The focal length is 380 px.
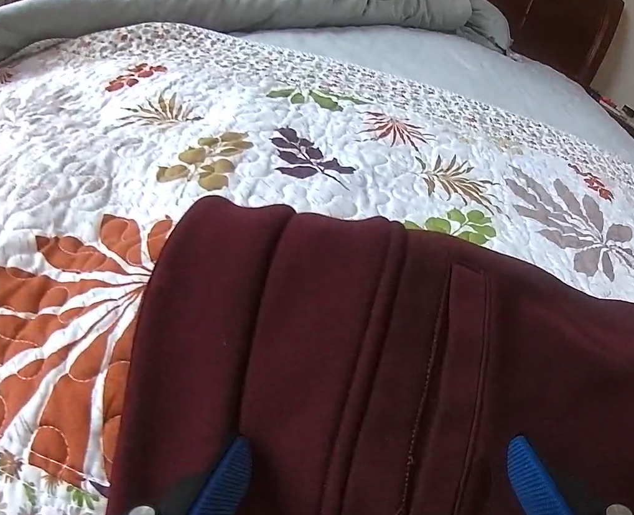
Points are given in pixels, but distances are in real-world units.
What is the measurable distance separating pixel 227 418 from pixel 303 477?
0.093 feet

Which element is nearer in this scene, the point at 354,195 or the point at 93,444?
the point at 93,444

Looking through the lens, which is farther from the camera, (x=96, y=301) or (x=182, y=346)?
(x=96, y=301)

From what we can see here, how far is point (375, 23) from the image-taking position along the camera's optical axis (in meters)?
0.893

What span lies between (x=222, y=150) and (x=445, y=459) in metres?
0.257

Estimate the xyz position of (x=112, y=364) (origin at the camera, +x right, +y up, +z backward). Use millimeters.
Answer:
(-82, -37, -131)

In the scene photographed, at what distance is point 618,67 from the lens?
55.63 inches

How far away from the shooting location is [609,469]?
10.0 centimetres

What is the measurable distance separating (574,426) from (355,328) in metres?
0.096

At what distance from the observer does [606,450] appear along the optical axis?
10.5 cm

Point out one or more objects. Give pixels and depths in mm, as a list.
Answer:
- flowered quilt (193, 115): 330 mm

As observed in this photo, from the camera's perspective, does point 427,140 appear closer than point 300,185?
No

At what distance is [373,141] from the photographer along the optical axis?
35.9 centimetres

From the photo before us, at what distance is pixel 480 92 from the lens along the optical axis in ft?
2.071

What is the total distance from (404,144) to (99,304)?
314mm

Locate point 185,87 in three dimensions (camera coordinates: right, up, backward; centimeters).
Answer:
(-14.9, 19.3, -37.9)

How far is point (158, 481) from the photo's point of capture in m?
0.092

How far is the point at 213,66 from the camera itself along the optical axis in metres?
0.453
